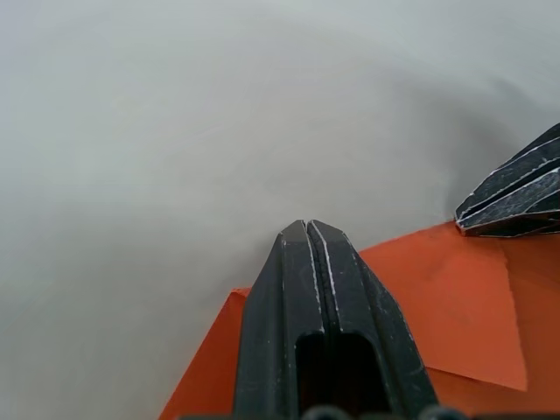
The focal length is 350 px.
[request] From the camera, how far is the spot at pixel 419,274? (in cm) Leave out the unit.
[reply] 9.9
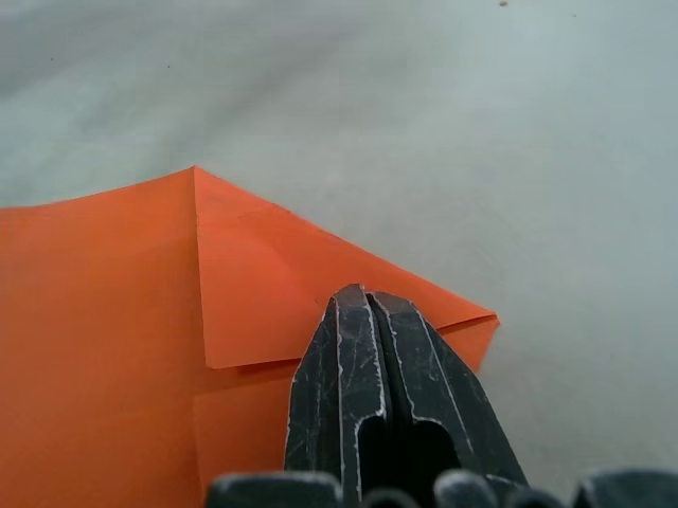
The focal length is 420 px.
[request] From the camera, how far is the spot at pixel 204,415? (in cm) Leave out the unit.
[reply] 9.0
